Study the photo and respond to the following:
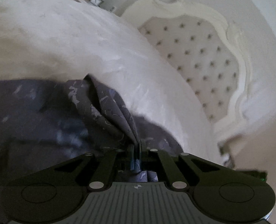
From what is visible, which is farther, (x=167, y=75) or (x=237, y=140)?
(x=237, y=140)

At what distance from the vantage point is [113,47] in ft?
2.049

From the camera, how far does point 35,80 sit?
0.706ft

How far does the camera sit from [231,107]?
117.5 centimetres

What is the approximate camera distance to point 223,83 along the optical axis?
3.669 ft

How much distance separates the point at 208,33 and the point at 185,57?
0.323m

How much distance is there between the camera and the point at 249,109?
1.127 m

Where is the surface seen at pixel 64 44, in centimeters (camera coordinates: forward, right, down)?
(35.0, -22.1, -20.6)

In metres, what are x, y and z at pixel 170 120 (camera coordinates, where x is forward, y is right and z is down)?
(0.682, 0.160, 0.040)

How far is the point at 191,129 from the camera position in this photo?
0.806m

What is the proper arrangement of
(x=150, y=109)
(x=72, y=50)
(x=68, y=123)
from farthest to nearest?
(x=150, y=109) → (x=72, y=50) → (x=68, y=123)

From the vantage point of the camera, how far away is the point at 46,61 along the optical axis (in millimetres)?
271

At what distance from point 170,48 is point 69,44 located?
1002 mm

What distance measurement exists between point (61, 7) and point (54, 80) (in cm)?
40.6

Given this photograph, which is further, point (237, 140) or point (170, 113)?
point (237, 140)

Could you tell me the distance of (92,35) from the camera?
1.721ft

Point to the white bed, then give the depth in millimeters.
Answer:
(63, 42), 347 millimeters

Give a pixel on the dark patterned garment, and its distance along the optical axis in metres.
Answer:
[45,114], 0.204 metres

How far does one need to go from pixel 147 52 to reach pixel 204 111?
31.12 inches
